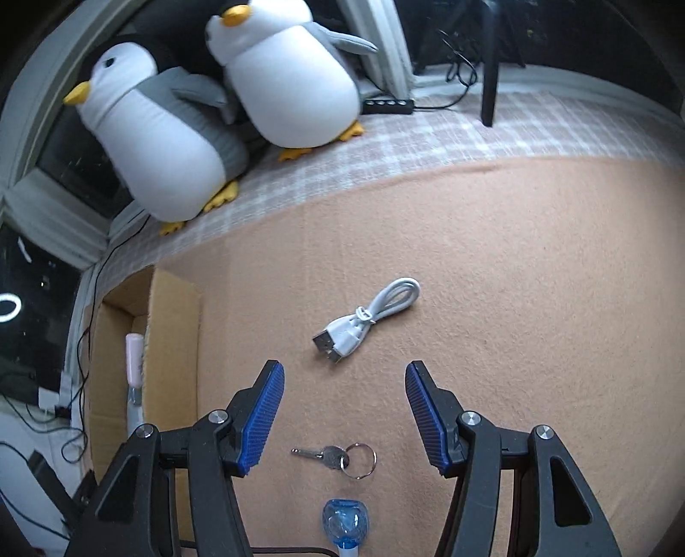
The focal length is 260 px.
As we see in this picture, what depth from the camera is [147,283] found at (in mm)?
218

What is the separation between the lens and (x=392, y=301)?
6.98 inches

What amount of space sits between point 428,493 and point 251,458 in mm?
129

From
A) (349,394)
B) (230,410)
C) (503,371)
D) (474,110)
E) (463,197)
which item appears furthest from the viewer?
(474,110)

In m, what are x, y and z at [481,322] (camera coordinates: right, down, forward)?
(0.090, 0.016, 0.156)

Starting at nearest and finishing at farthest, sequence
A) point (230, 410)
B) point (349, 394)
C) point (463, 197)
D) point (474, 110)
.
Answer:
1. point (230, 410)
2. point (349, 394)
3. point (463, 197)
4. point (474, 110)

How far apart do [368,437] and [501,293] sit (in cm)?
13.0

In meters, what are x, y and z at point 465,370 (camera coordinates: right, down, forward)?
(0.076, 0.046, 0.150)

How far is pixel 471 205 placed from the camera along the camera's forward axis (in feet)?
0.608

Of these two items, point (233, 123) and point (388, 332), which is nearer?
point (388, 332)

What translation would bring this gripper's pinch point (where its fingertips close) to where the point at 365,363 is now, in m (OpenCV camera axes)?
(0.014, 0.007, 0.043)

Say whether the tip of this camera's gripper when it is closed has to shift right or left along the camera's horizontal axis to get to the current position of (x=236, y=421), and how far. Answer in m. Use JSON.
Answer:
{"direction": "left", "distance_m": 0.035}

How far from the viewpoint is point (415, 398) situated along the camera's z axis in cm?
9.2

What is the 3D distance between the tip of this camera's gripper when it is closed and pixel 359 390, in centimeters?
4.6

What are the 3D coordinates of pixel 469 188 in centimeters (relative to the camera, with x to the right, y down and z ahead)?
(10.6, -9.2, 19.1)

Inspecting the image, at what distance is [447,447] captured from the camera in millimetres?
61

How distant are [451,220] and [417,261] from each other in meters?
0.045

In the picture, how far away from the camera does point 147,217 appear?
1.253ft

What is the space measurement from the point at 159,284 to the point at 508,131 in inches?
14.57

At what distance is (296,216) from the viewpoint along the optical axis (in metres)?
0.237

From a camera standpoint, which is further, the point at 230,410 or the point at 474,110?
the point at 474,110

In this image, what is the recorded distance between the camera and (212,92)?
0.622 feet

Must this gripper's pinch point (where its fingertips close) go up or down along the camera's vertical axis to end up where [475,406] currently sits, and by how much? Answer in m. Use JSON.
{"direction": "down", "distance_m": 0.031}

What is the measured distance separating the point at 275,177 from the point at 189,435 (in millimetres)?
278

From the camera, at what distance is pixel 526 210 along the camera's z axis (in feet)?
0.551

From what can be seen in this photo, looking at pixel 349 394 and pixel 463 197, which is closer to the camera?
pixel 349 394

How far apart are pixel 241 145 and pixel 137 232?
296 millimetres
